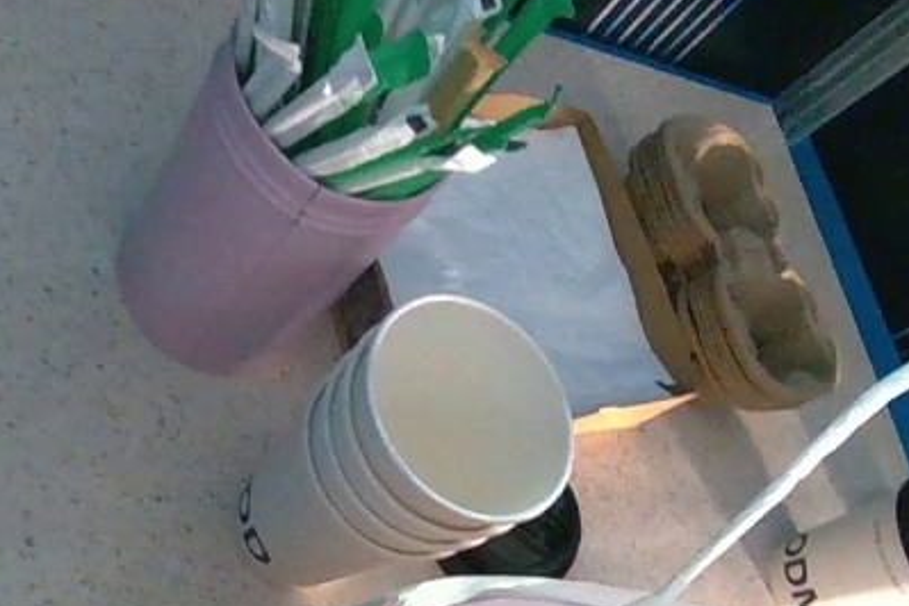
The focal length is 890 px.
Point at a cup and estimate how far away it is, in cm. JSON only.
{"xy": [461, 408], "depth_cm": 35.4}
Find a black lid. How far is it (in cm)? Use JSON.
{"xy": [536, 550], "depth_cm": 47.4}
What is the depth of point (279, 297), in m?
0.389
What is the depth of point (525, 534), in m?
0.473
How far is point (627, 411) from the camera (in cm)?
52.4
